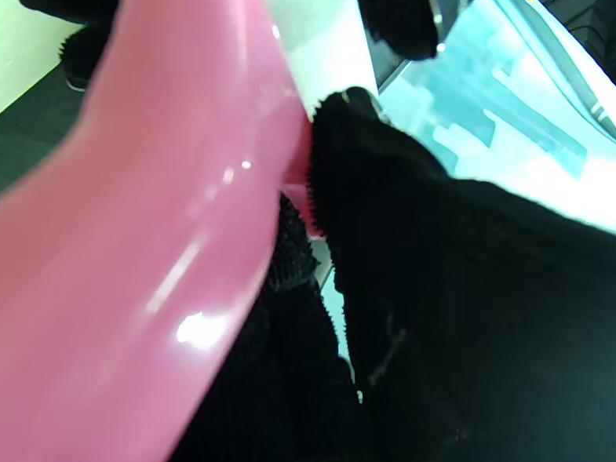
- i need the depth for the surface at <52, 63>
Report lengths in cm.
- 42.6 cm
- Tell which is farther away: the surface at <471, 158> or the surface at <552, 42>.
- the surface at <552, 42>
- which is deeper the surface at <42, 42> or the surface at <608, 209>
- the surface at <608, 209>
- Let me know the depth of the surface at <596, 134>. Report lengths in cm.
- 88.6 cm
